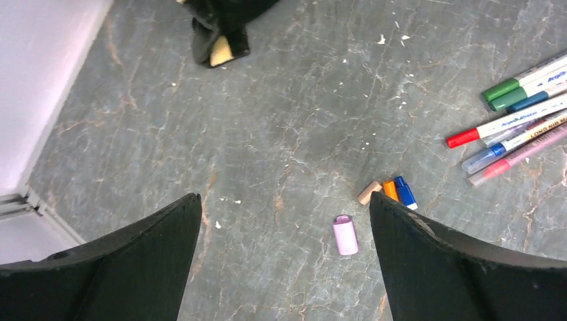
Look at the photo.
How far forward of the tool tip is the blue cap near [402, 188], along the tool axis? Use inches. about 4.0 in
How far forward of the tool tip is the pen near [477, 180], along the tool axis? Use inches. about 3.9 in
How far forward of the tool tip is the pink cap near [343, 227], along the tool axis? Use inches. about 3.0 in
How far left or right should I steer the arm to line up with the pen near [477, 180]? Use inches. right 8.2 in
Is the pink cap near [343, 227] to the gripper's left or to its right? right
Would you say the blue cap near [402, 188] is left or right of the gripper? right
